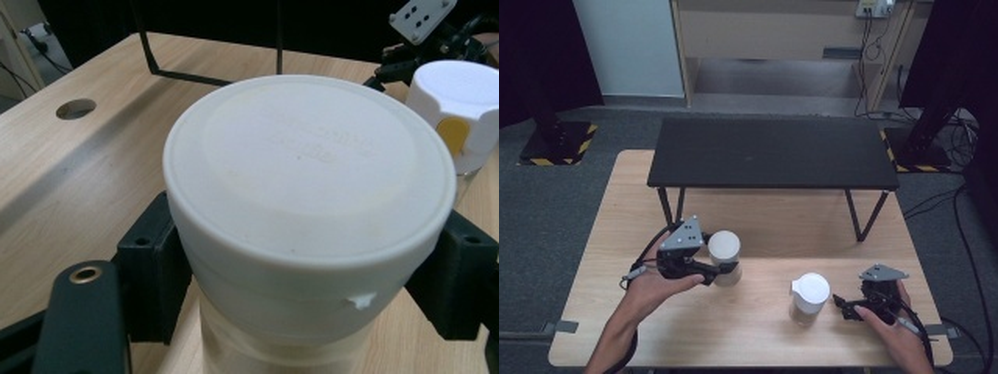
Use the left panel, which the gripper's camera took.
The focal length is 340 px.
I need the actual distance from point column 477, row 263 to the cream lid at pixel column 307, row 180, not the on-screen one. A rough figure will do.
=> Looks like 41 mm.
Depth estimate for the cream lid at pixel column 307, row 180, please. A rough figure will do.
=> Looks like 66 mm.
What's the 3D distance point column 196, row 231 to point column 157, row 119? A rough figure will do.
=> 382 mm or so.
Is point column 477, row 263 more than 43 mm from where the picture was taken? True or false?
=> true
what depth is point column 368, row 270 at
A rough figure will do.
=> It's roughly 56 mm from the lens.
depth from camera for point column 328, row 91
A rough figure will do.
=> Roughly 86 mm from the viewpoint.
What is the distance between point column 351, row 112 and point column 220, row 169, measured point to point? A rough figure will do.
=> Best guess: 35 mm.
